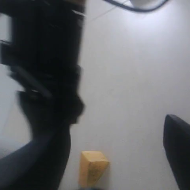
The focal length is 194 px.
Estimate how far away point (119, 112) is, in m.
0.43
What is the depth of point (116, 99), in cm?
46.0
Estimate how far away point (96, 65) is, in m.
0.58
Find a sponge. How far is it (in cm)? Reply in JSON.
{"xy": [91, 168], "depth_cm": 34.3}
